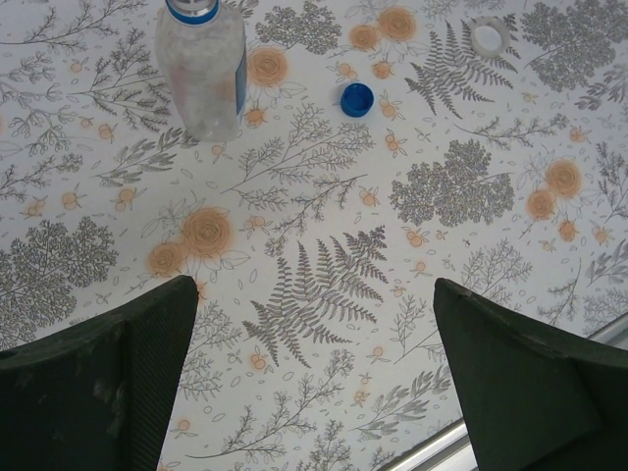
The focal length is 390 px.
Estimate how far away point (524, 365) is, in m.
0.08
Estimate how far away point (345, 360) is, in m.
0.34
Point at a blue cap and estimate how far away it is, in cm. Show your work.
Position in the image: (355, 99)
Edge pixels: (346, 115), (366, 85)
Span in the image = sqrt((366 - 346)**2 + (115 - 85)**2) = 36 px
Real span ~ 3.5 cm
Depth = focal length * real span / span in the image = 390 * 3.5 / 36 = 37.9 cm
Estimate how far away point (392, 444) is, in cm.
33.8
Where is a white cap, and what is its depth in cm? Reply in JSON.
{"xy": [488, 35], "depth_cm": 41.1}
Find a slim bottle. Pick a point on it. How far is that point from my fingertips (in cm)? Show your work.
Where the fingertips would meet: at (313, 284), depth ~ 14.9 cm
Slim bottle: at (202, 64), depth ~ 24.0 cm
Ahead = object depth - fingertip depth = 24.0 - 14.9 = 9.1 cm
Right of the fingertips ~ -6.9 cm
Down from the fingertips ~ -12.7 cm
Total distance = sqrt(ahead**2 + right**2 + down**2) = sqrt(9.1**2 + (-6.9)**2 + (-12.7)**2) = 17.1 cm
